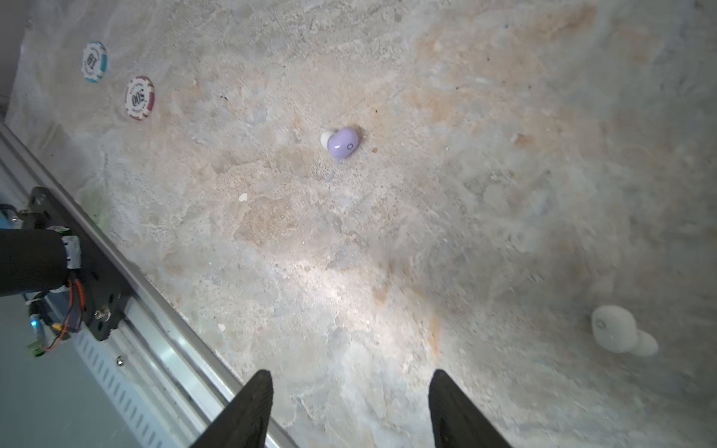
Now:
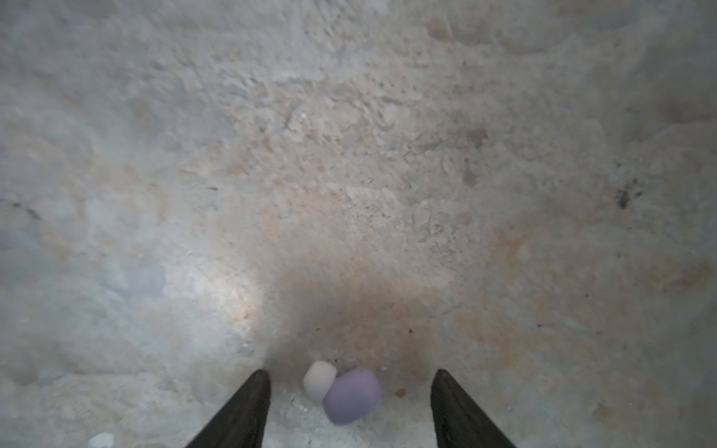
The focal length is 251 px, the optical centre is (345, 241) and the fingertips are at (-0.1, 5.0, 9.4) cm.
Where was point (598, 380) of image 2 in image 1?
[513, 116]
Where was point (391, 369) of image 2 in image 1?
[368, 136]
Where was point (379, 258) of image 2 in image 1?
[356, 75]
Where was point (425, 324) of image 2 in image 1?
[384, 105]
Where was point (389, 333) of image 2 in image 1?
[365, 115]
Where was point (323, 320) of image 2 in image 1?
[331, 116]
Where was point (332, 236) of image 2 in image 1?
[333, 71]
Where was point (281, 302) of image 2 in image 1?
[312, 111]
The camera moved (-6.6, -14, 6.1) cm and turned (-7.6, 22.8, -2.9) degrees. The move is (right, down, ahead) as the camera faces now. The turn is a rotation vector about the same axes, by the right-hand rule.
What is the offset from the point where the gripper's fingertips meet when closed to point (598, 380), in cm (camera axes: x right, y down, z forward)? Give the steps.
Match in image 1: (513, 116)
Lens distortion: small, but non-square pixels can throw off triangulation
Depth by eye: about 10.4 cm
Right of the camera: about 10.5 cm
Down from the camera: about 5.4 cm
From the fingertips = (right, down, depth) - fingertips = (10.5, 5.4, 10.4) - (-0.1, 5.0, 9.4) = (10.6, 0.4, 1.0) cm
Between the fingers? no
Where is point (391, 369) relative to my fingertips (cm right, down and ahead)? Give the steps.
Match in image 1: (368, 136)
Lens distortion: small, but non-square pixels can throw off triangulation
Depth by eye: about 9.9 cm
Right of the camera: about 1.8 cm
Down from the camera: about 4.7 cm
From the fingertips = (right, down, depth) - fingertips = (1.8, 4.7, 9.9) - (-0.1, 5.0, 9.4) = (1.9, -0.3, 0.5) cm
Between the fingers? maybe
